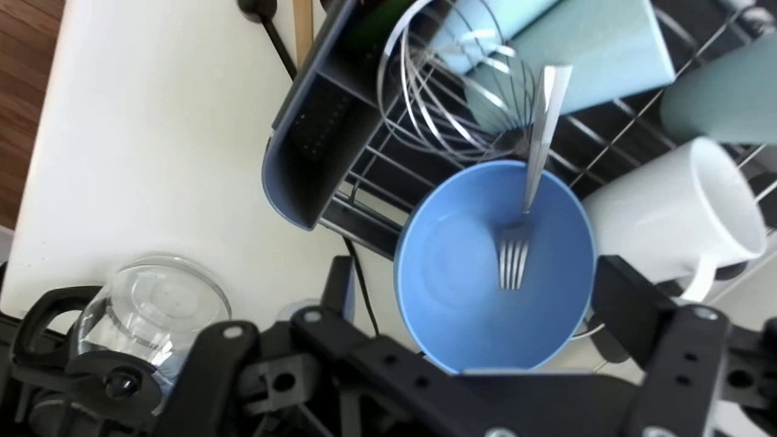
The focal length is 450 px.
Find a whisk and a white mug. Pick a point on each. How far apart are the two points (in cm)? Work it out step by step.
Whisk: pixel (449, 91), depth ≈ 37.3 cm
White mug: pixel (674, 207), depth ≈ 32.3 cm
Difference in the image plane ≈ 18.5 cm
Depth difference = 37.3 - 32.3 = 5.0 cm
Total distance = sqrt(difference in the image plane^2 + depth difference^2) = sqrt(18.5^2 + 5.0^2) = 19.2 cm
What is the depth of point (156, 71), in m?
0.429
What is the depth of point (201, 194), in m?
0.499
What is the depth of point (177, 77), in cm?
43.2
